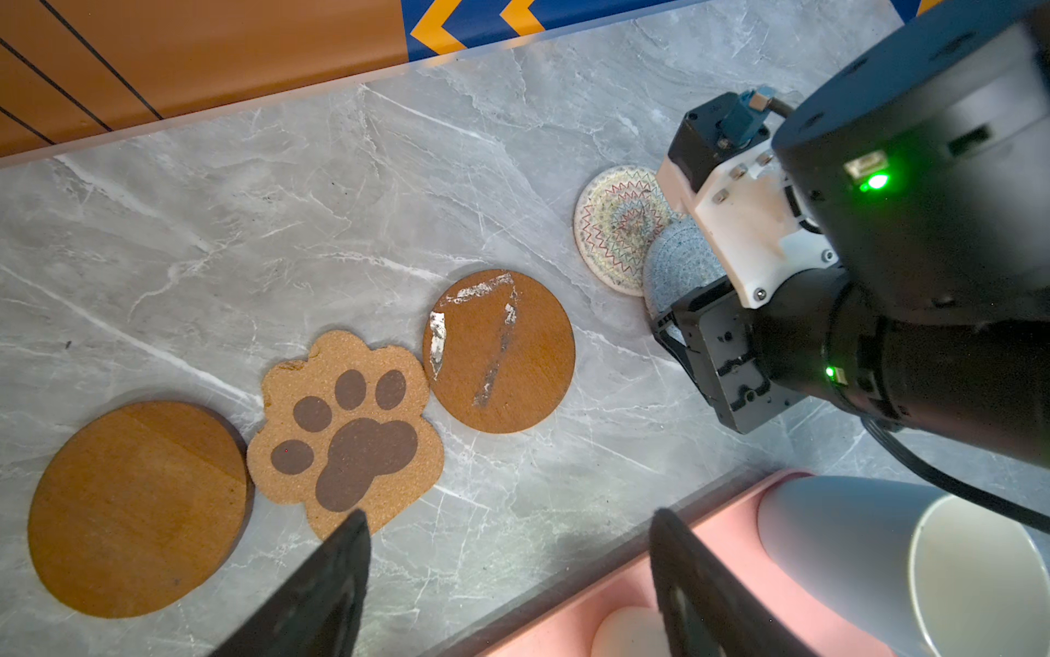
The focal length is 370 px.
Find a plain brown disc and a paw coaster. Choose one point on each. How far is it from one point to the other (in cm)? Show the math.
Plain brown disc: at (136, 507), depth ≈ 21.2 cm
Paw coaster: at (346, 432), depth ≈ 23.9 cm
Gap across the image ≈ 11.3 cm
Depth gap = 23.9 − 21.2 = 2.7 cm
Total distance = √(gap across the image² + depth gap²) = √(11.3² + 2.7²) = 11.6 cm
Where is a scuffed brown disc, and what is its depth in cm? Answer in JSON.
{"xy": [500, 353], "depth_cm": 26.0}
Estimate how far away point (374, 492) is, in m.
0.235
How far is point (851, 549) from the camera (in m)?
0.198
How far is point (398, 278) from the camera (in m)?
0.271
